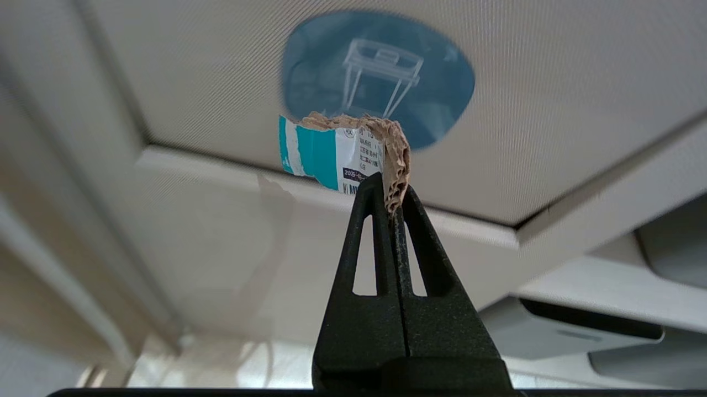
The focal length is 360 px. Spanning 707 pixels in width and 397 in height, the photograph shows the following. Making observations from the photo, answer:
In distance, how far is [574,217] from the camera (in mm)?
260

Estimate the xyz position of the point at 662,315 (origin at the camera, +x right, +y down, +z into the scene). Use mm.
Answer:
(383, 138, 439)

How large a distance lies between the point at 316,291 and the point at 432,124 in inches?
11.22

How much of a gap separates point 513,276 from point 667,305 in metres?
0.263

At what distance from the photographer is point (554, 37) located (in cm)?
15.8

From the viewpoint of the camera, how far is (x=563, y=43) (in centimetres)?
16.0

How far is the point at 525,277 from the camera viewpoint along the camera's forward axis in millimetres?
351

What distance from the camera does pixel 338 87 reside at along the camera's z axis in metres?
0.192

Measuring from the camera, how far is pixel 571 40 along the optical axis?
0.158 m

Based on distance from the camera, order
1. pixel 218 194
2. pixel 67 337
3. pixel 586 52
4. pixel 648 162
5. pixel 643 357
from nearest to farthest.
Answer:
pixel 586 52
pixel 648 162
pixel 218 194
pixel 67 337
pixel 643 357

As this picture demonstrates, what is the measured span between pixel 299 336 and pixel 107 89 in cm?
50.4

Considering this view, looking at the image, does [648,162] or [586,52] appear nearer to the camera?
[586,52]

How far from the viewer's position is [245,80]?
0.633ft

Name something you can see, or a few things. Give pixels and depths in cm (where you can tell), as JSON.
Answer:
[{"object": "scrap", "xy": [353, 160]}, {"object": "flap panel", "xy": [552, 83], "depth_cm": 17.8}, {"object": "blue oval sticker", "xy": [436, 71], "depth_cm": 17.8}]

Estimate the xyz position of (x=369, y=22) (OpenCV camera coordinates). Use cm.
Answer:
(0.7, -8.1, 15.9)

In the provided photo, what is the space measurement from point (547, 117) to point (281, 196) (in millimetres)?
181

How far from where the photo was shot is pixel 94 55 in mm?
186

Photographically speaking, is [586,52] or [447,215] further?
[447,215]
